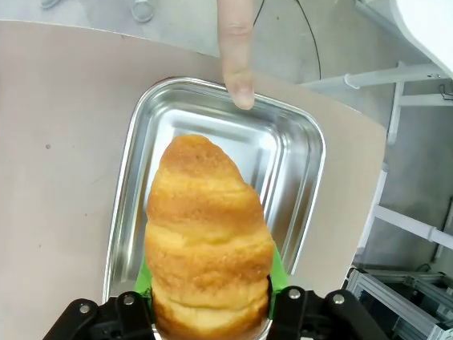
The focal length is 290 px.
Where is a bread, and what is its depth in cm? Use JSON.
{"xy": [208, 238], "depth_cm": 10.3}
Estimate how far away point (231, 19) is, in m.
0.130
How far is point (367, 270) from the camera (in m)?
1.311
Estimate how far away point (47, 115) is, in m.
0.198
